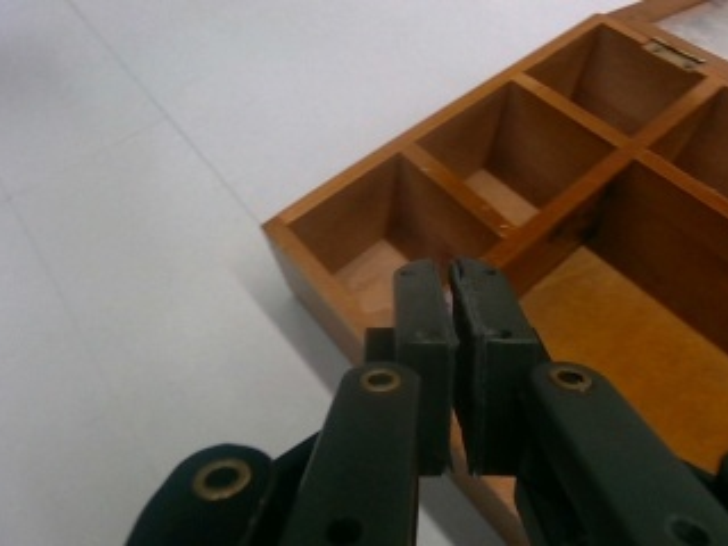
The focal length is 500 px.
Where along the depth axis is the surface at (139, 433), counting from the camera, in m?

Its depth is about 0.199 m.

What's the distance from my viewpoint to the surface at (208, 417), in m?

Maybe 0.199 m.

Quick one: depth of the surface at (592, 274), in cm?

Its depth is about 20.9 cm.

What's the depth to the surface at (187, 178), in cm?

About 26.7 cm.

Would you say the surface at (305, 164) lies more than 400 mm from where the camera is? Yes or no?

no

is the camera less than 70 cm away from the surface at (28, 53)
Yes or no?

yes

